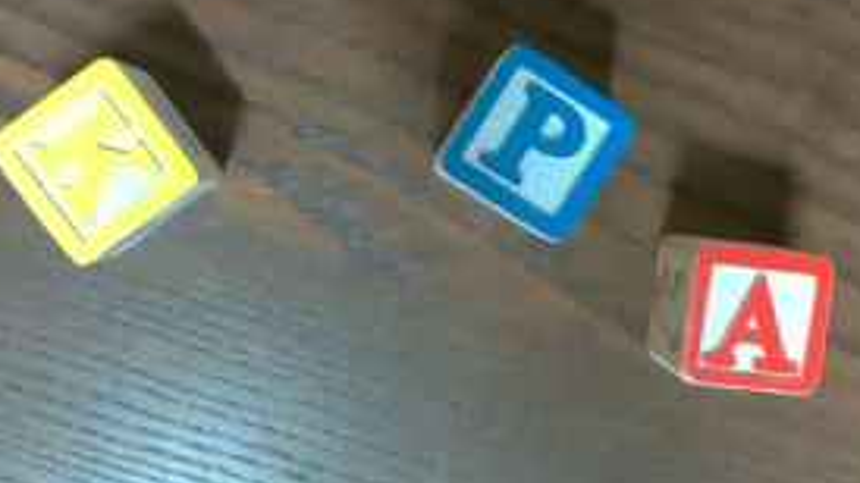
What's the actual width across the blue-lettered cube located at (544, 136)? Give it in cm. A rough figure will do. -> About 3 cm
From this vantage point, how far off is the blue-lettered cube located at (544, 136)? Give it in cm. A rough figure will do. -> About 20 cm
